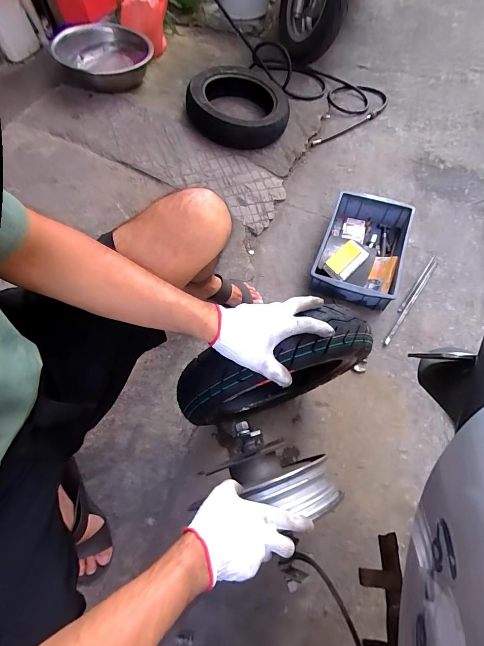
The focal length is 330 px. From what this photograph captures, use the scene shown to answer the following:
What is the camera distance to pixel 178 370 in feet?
2.81

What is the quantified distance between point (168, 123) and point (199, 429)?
1.11 metres

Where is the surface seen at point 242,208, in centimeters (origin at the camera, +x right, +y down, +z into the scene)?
(0.1, -39.8, 113.7)

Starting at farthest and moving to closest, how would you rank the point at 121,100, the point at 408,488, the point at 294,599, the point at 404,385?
the point at 121,100, the point at 404,385, the point at 408,488, the point at 294,599

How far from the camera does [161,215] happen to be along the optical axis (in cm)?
44.1

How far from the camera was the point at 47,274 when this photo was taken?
36.9 centimetres

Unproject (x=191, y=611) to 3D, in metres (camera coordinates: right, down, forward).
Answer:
(-0.098, 0.556, 0.631)

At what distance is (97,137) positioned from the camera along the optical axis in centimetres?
115.3

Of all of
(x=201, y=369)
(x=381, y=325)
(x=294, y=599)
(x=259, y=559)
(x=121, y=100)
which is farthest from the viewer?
(x=121, y=100)

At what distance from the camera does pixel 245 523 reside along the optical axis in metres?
0.43

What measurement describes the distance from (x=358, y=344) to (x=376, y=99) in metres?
1.47

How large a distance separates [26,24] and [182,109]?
0.81 m

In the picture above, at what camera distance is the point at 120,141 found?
1.16 metres

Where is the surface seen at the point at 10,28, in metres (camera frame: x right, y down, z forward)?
(-0.961, -1.221, 1.360)

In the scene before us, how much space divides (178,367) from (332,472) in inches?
17.85

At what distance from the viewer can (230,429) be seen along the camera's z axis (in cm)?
81.9

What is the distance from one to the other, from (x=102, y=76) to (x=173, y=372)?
1173mm

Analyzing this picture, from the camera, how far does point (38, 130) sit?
44.99 inches

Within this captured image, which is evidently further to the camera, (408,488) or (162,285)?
(408,488)

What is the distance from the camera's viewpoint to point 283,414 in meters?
0.84

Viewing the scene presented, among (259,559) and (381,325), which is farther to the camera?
(381,325)

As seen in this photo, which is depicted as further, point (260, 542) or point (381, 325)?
point (381, 325)

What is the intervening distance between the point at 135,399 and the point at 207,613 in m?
0.45
